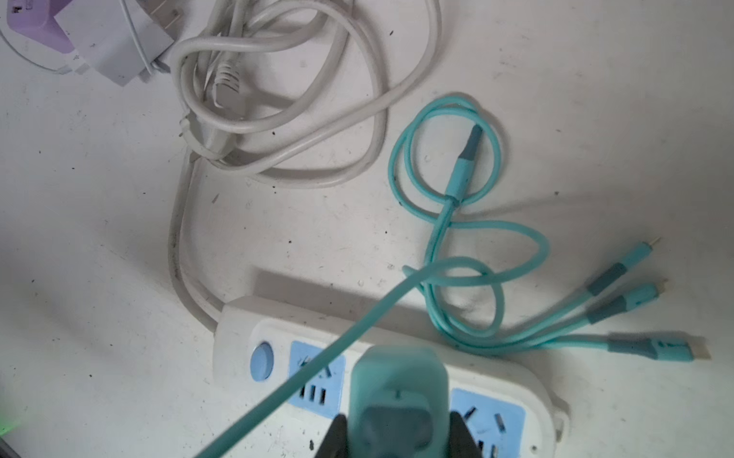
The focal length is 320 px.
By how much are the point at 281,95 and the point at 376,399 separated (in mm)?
199

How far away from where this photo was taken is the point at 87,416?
288mm

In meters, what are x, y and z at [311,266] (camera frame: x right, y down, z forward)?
(-0.034, 0.023, 0.212)

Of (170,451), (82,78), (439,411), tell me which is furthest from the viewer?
(82,78)

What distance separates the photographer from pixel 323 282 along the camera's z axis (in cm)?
20.9

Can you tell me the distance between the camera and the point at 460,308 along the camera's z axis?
0.577 feet

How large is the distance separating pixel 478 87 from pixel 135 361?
31.0 cm

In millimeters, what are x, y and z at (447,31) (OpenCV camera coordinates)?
(46, -104, 183)

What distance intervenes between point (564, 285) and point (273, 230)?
0.584 feet

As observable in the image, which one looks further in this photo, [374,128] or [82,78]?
[82,78]

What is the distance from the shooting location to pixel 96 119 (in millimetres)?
291

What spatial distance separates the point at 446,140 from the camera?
18.2 centimetres

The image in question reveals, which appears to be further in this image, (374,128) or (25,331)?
(25,331)

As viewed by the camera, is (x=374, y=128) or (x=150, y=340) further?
(x=150, y=340)

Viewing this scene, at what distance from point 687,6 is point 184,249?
0.324 meters

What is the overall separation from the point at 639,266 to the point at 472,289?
8.0 cm

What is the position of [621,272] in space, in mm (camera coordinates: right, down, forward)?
(123, 20, 144)

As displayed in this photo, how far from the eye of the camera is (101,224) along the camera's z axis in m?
0.287

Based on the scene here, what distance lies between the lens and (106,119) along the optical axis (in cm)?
28.7

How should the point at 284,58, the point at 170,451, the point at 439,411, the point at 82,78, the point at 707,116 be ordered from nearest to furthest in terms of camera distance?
1. the point at 439,411
2. the point at 707,116
3. the point at 284,58
4. the point at 170,451
5. the point at 82,78

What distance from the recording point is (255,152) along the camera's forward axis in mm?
230

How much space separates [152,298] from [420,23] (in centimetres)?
26.3

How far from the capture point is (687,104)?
140 millimetres
